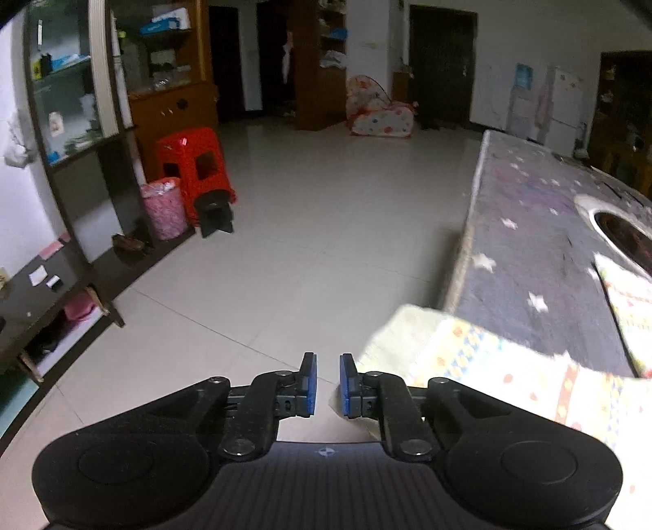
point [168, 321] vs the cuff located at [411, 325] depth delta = 2.9 feet
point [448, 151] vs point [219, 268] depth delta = 4.8 feet
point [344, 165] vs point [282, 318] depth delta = 4.0 feet
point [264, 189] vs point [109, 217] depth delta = 2.3 feet
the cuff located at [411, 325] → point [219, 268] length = 4.2 feet
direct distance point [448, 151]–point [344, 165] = 4.4 feet
